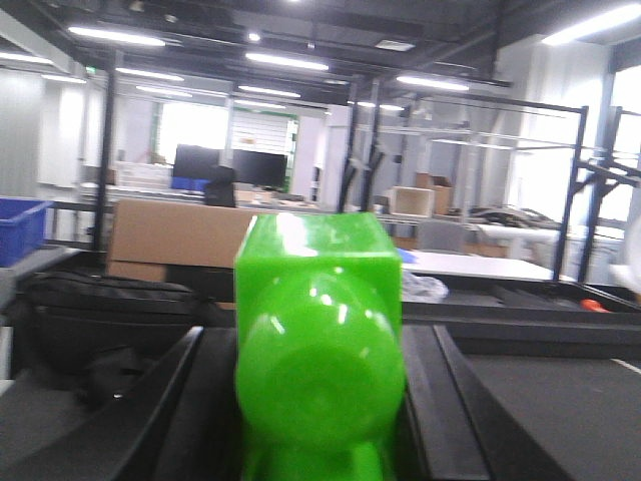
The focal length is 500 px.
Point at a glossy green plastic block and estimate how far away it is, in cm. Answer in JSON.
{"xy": [318, 291], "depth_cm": 8.7}
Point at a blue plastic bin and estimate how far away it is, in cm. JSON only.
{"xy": [18, 228], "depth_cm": 148.4}
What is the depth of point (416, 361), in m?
0.095
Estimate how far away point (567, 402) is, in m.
0.946
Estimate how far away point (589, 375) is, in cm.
109.2
